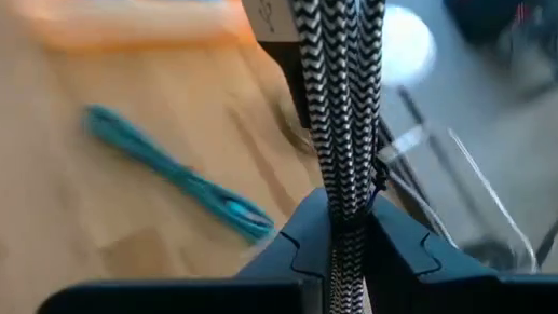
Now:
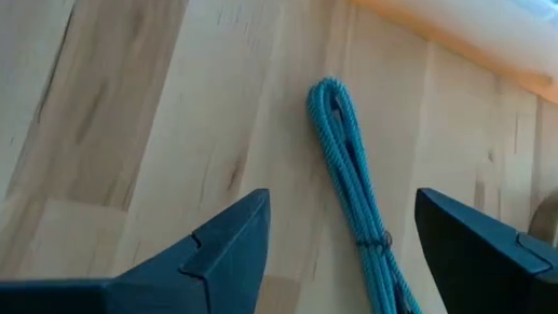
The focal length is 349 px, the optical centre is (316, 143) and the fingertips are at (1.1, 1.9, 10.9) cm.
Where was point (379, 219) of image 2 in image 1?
[175, 162]
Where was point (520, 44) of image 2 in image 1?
[192, 27]
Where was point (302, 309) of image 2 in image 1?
[169, 240]
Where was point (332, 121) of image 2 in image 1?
[109, 126]
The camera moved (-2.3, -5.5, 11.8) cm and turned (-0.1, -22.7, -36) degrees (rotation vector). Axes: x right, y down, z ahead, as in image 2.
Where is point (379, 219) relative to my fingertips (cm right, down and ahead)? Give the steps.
In image 1: (175, 162)
Lens distortion: small
With the camera's turn undone = (175, 162) rotated by (0.1, 22.7, 36) degrees = (327, 120)
Shift in y = 120 − 219 = -99 px
Pixels from centre = 120 − 143 = -23 px
Depth = (focal length × move down − pixels from centre × move ahead) ÷ shift = (349 × (-5.5) − (-23) × 11.8) ÷ (-99) = (-1919.5 − (-271.4)) ÷ (-99) = -1648.1 ÷ (-99) = 16.6 cm
Right of the camera = (x − centre x) × depth ÷ focal length = (379 − 316) × 16.6 ÷ 349 = 3.0 cm
Down from the camera = (y − centre y) × depth ÷ focal length = (219 − 143) × 16.6 ÷ 349 = 3.6 cm
From the fingertips = (right, down, depth) − fingertips = (3.0, 3.6, 16.6) − (1.1, 1.9, 10.9) = (1.9, 1.7, 5.7) cm
Between the fingers? no
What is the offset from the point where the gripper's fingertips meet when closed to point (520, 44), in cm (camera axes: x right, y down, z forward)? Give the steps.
In image 1: (192, 27)
Lens distortion: small
With the camera's turn undone = (192, 27) rotated by (0.1, 22.7, 36) degrees = (416, 20)
Shift in x = 416 − 520 = -104 px
Pixels from centre = 416 − 316 = 100 px
Depth = (focal length × move right − pixels from centre × move ahead) ÷ shift = (349 × (-2.3) − 100 × 11.8) ÷ (-104) = (-802.7 − 1180) ÷ (-104) = -1982.7 ÷ (-104) = 19.1 cm
Right of the camera = (x − centre x) × depth ÷ focal length = (520 − 316) × 19.1 ÷ 349 = 11.2 cm
Down from the camera = (y − centre y) × depth ÷ focal length = (44 − 143) × 19.1 ÷ 349 = -5.4 cm
From the fingertips = (right, down, depth) − fingertips = (11.2, -5.4, 19.1) − (1.1, 1.9, 10.9) = (10.1, -7.3, 8.2) cm
Between the fingers? no
